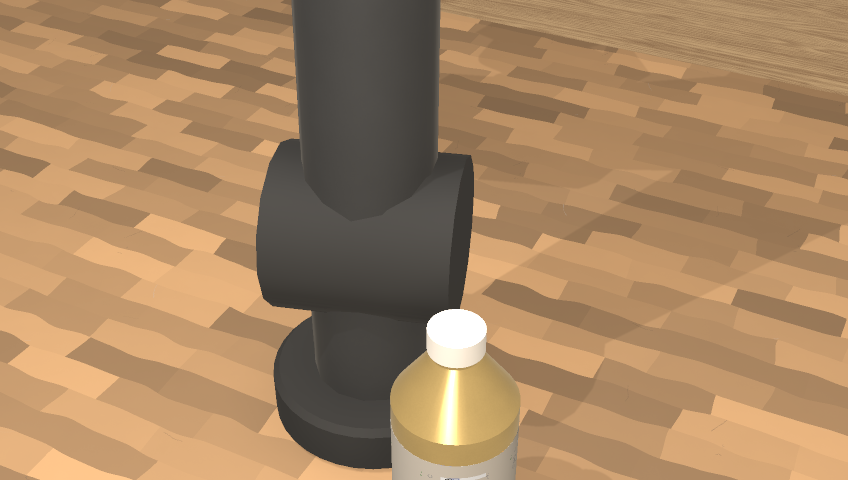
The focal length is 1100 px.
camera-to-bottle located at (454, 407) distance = 546 millimetres
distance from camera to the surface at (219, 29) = 1177 millimetres
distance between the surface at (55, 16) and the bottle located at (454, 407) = 848 millimetres
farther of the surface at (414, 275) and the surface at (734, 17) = the surface at (734, 17)
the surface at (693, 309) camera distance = 798 millimetres
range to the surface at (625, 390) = 731 millimetres
